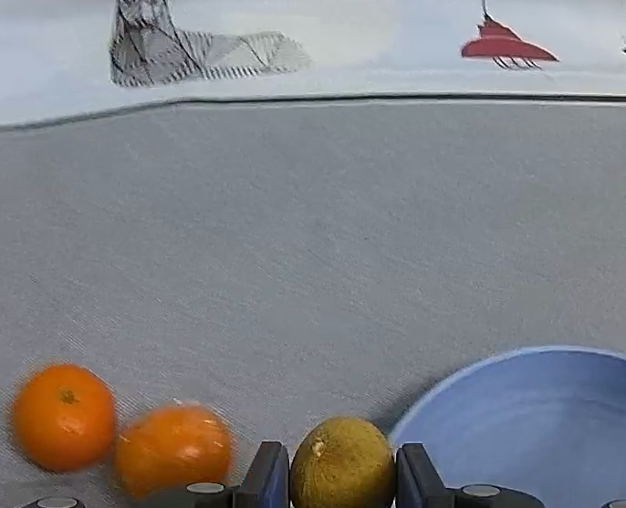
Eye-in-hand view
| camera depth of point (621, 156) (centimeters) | 41.1 |
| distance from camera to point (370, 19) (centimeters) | 46.5 |
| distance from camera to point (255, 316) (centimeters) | 29.5 |
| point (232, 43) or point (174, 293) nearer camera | point (174, 293) |
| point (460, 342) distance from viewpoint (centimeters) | 29.9 |
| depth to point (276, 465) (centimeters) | 13.0 |
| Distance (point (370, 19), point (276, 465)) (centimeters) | 39.9 |
